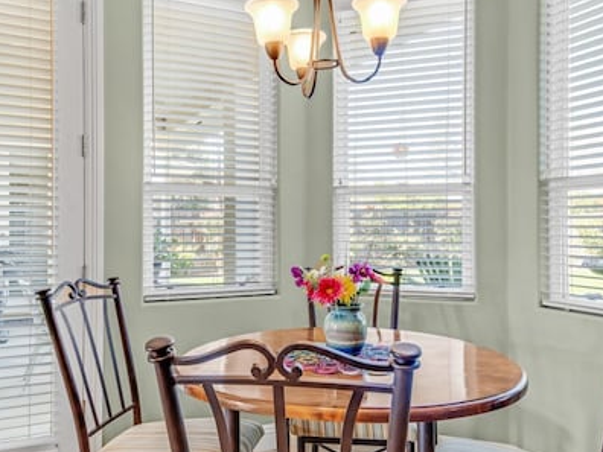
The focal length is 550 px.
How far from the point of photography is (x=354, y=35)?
10.5ft

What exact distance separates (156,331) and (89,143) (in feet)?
3.24

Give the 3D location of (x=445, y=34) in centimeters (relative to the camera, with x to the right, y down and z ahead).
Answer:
(77, -103, 304)

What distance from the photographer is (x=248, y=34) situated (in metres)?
3.12

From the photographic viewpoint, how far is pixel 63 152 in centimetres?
260

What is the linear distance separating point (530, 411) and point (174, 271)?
192 centimetres

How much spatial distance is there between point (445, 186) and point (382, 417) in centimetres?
194

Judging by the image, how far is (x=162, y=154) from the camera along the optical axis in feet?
9.40

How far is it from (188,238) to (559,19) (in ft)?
6.95

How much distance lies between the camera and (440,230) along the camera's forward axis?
3.05m

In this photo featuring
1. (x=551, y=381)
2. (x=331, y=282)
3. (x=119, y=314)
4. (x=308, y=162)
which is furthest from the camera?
(x=308, y=162)

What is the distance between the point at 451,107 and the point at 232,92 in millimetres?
1191

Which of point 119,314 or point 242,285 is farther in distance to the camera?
point 242,285

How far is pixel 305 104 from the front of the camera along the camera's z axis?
3.24 metres

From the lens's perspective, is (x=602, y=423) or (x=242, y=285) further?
(x=242, y=285)

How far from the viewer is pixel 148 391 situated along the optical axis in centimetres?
276

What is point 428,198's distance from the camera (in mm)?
3072

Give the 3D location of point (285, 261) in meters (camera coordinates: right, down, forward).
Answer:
(-0.09, 0.20, 3.15)

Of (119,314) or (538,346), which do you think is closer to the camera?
(119,314)

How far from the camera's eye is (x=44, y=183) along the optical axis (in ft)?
8.38

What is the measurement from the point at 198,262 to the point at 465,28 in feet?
6.20

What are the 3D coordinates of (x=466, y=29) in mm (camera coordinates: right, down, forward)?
(869, -1037, 2994)

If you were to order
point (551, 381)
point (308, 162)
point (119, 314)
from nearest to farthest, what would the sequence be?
point (119, 314) → point (551, 381) → point (308, 162)
